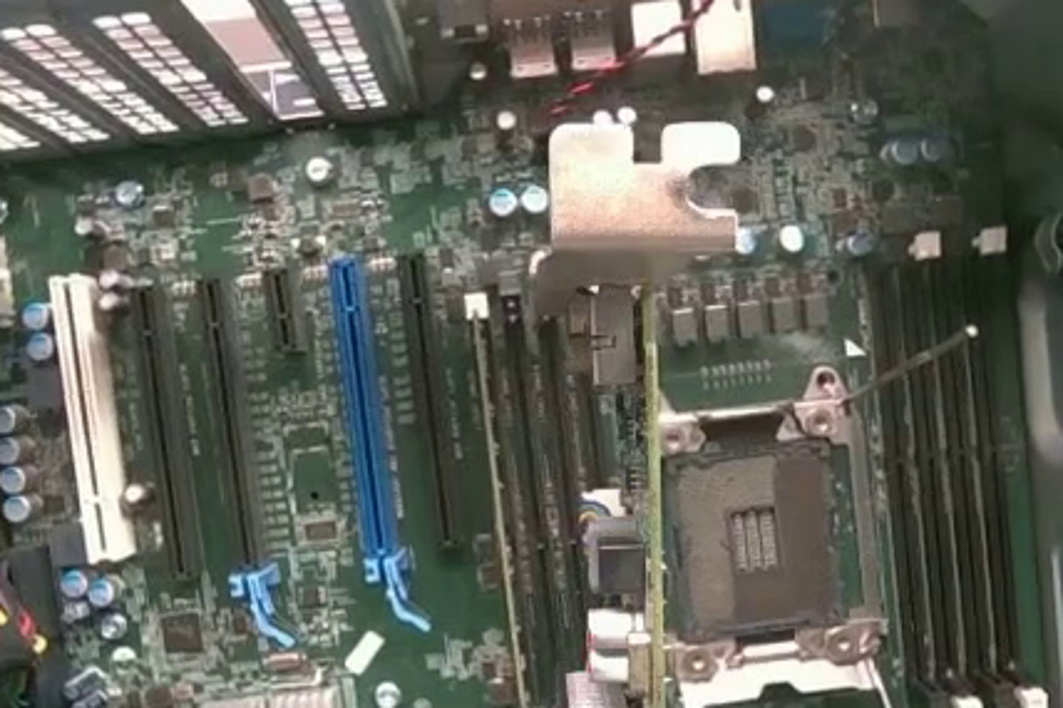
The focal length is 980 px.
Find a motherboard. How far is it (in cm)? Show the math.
Location: (334, 485)
Edges: (5, 498), (1022, 417)
Apparent size = √((1022 - 5)² + (498 - 417)²) = 1020 px
True size ≈ 31.8 cm
Distance from the camera = focal length · true size / apparent size = 980 · 31.8 / 1020 = 30.6 cm
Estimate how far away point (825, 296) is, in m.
0.306
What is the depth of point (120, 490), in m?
0.296
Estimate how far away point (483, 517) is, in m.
0.305
